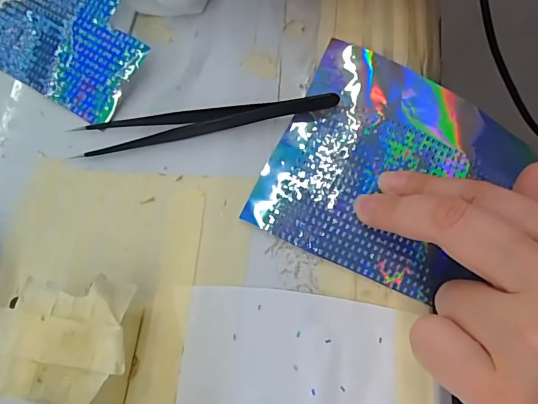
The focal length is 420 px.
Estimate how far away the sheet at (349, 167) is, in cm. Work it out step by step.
Opposite edges: (323, 52), (533, 162)
Physical size across the view ~ 11.1 cm
Size in pixels = sqrt((533 - 323)**2 + (162 - 52)**2) = 237 px
Distance = focal length * physical size / size in pixels = 420 * 11.1 / 237 = 19.7 cm
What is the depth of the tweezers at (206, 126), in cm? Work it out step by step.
Opposite edges: (100, 148), (334, 107)
Physical size across the view ~ 11.4 cm
Size in pixels = sqrt((334 - 100)**2 + (148 - 107)**2) = 238 px
Distance = focal length * physical size / size in pixels = 420 * 11.4 / 238 = 20.1 cm
